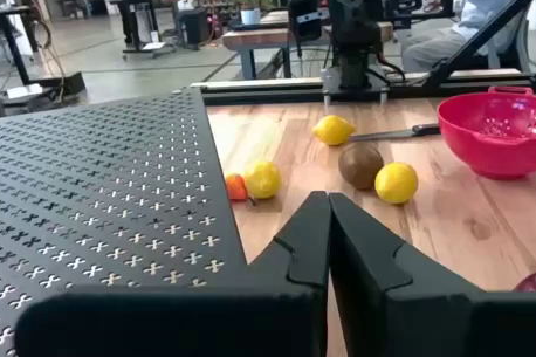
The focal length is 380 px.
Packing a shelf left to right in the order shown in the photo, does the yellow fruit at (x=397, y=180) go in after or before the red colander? before
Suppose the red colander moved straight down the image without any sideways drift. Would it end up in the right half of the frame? yes
